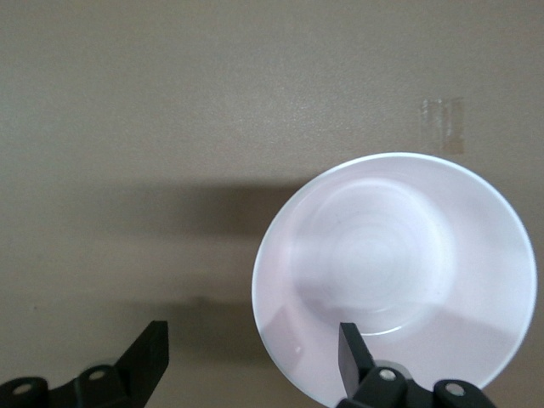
- Camera distance of the pink bowl at pixel (395, 274), in centimetres? Roughly is fine.
= 18
- i need the depth for pixel (258, 292)
Report lengths in centimetres. Roughly is fine.
= 16
- Can you estimate how far the pink bowl at pixel (395, 274) is from pixel (375, 218), in centimetres? Roughly is fine.
= 3
